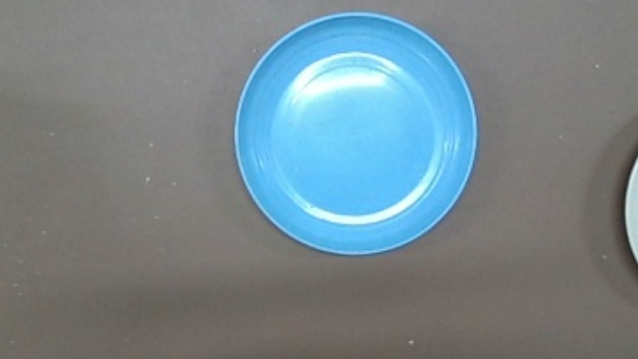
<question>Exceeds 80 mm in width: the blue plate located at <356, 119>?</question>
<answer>yes</answer>
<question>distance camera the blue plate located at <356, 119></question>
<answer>The blue plate located at <356, 119> appears at a camera distance of 582 mm.</answer>
